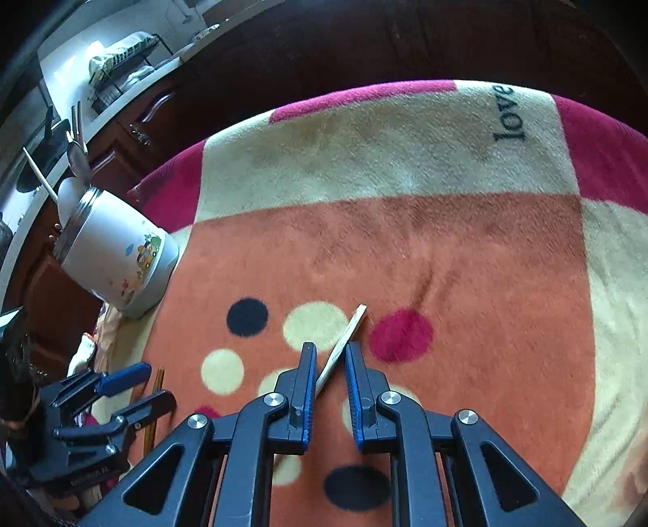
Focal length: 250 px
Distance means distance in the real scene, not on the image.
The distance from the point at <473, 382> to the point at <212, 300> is 18.3 cm.
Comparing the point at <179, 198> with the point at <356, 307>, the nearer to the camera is the point at <356, 307>.
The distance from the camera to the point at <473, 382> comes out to 9.7 cm.
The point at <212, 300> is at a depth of 18.1 cm.
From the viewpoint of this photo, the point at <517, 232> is 11.2 cm away.
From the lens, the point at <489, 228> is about 12.1 cm away.
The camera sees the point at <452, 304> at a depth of 11.7 cm.
